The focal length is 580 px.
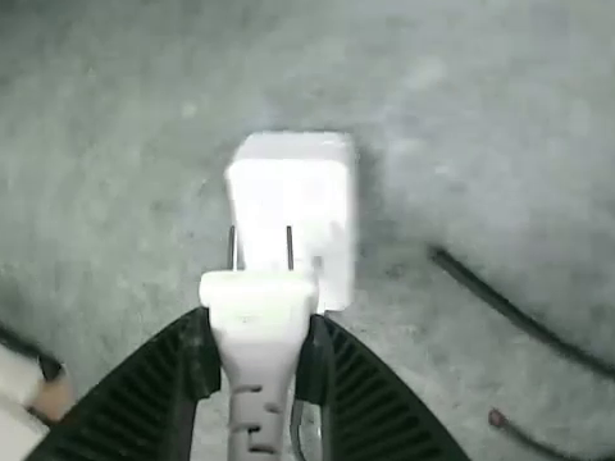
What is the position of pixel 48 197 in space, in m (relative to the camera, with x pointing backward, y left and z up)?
(-0.185, 0.083, 0.010)

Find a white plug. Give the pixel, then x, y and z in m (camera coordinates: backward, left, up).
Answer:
[255,374], at (-0.114, 0.010, -0.029)

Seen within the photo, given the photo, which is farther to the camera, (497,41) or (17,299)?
(17,299)

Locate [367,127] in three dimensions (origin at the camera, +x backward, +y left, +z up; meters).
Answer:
(-0.155, -0.016, 0.027)

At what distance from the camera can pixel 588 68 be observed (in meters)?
0.138

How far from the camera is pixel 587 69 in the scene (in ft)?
0.453

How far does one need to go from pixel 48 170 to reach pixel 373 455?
0.455 ft

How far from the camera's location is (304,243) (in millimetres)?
153

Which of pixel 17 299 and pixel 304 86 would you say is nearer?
pixel 304 86

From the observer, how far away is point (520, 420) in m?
0.204

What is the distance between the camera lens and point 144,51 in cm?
15.3

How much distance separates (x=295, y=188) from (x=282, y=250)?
0.061 ft

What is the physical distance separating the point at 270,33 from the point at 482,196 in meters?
0.071

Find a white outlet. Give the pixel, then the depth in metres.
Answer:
(296, 183), 0.145 metres

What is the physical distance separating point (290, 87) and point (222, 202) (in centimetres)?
4.3

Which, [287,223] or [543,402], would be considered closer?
[287,223]

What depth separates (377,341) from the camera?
195 mm

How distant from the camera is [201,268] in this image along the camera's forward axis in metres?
0.190

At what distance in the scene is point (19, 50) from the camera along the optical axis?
15.8cm
